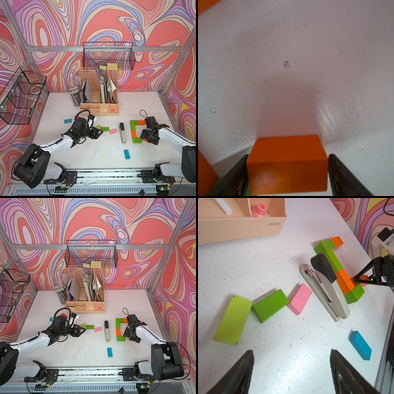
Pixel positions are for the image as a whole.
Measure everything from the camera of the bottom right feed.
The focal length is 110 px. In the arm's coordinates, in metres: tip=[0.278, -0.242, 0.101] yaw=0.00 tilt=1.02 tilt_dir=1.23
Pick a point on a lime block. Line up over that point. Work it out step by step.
Lime block: at (233, 320)
Where the gripper would land: (263, 355)
Error right in the picture ≈ -0.050 m
Error up in the picture ≈ 0.039 m
Picture right, in the arm's axes = (cos(yaw), sin(yaw)) = (cos(0.00), sin(0.00)) = (1.000, 0.000)
Picture up, in the arm's axes = (-sin(yaw), cos(yaw)) = (0.000, 1.000)
Move = error right × picture right + error up × picture up = -0.050 × (1.000, 0.000) + 0.039 × (0.000, 1.000) = (-0.050, 0.039) m
Target = tip + move = (0.278, -0.242) + (-0.050, 0.039) = (0.228, -0.203) m
Distance to move = √((-0.050)² + 0.039²) = 0.063 m
Lined up to begin with (within 0.02 m)? 0.063 ≥ 0.02, so no
